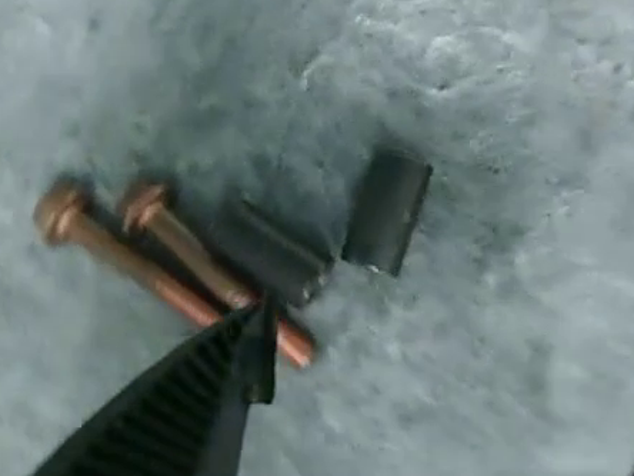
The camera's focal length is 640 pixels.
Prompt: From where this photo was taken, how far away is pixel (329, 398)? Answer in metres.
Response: 0.190 m

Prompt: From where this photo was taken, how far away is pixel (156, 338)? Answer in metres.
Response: 0.202 m

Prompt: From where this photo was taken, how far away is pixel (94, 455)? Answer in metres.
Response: 0.088 m

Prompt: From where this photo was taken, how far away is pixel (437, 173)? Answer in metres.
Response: 0.188 m

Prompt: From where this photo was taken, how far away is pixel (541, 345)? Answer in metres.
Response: 0.179 m

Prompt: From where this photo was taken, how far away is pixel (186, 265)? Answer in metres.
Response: 0.196 m

